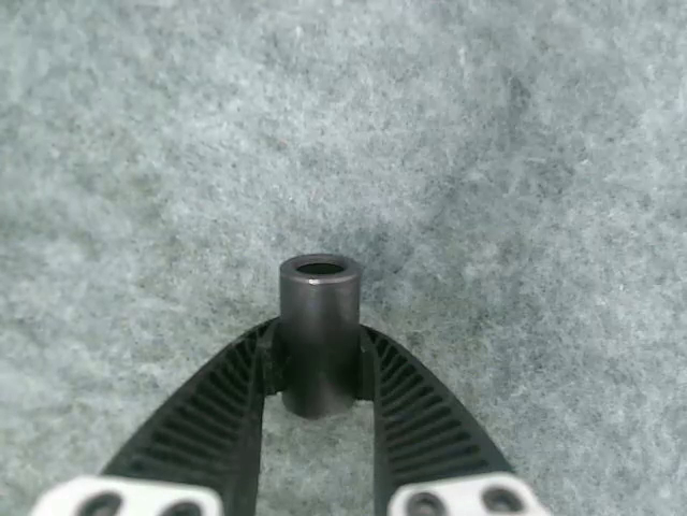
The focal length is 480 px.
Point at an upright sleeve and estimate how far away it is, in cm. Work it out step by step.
Pixel: (319, 307)
Endpoints: (320, 254), (320, 417)
Apparent size = 417 - 254 = 163 px
True size ≈ 3.9 cm
Depth = focal length × true size / apparent size = 480 × 3.9 / 163 = 11.5 cm
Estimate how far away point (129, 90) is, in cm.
13.0
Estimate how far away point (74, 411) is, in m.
0.124
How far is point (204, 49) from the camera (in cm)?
13.3
